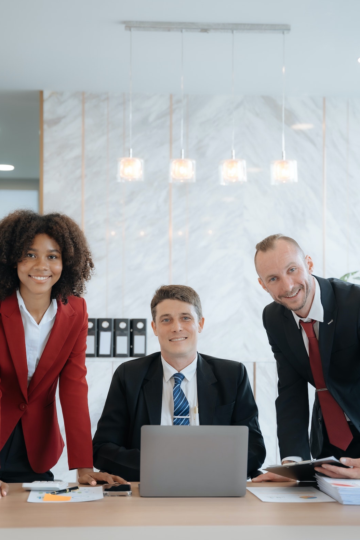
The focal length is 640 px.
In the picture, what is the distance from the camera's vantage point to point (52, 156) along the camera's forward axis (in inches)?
191

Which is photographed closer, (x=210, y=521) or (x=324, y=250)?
(x=210, y=521)

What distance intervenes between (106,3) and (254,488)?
8.32ft

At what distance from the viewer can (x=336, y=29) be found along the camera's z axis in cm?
366

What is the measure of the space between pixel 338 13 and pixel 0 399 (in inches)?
104

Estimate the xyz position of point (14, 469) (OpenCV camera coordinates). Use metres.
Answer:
(-0.61, 0.73, 2.36)

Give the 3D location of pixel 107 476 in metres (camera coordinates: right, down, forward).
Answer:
(-0.24, 0.69, 2.15)

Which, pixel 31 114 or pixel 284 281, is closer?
pixel 284 281

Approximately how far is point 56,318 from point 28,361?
18 cm

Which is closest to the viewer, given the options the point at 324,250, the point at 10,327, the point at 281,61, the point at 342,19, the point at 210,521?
the point at 210,521

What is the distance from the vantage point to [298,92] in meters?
4.88

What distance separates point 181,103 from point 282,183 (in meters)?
1.32

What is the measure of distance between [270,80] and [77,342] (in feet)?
9.61

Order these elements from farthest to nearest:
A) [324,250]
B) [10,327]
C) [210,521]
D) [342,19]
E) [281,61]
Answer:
1. [324,250]
2. [281,61]
3. [342,19]
4. [10,327]
5. [210,521]

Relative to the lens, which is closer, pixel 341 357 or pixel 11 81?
pixel 341 357

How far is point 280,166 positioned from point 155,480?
2.55m

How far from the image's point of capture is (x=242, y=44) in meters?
3.89

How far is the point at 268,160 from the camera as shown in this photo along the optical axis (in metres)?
4.96

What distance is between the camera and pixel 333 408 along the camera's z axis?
2442 millimetres

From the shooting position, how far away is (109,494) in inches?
76.6

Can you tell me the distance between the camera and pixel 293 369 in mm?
2537

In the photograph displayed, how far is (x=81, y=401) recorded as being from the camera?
7.67 ft

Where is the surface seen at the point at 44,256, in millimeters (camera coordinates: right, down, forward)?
(-485, -49, 2291)
